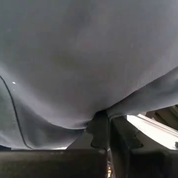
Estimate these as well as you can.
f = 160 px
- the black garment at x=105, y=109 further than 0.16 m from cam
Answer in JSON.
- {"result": false}
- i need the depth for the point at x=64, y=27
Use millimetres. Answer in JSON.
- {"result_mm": 91}
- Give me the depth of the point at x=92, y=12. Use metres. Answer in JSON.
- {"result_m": 0.084}
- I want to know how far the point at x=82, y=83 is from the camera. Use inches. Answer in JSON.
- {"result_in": 4.0}
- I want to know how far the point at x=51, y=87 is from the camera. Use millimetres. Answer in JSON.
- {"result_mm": 108}
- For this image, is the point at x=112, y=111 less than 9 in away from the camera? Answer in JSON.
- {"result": true}
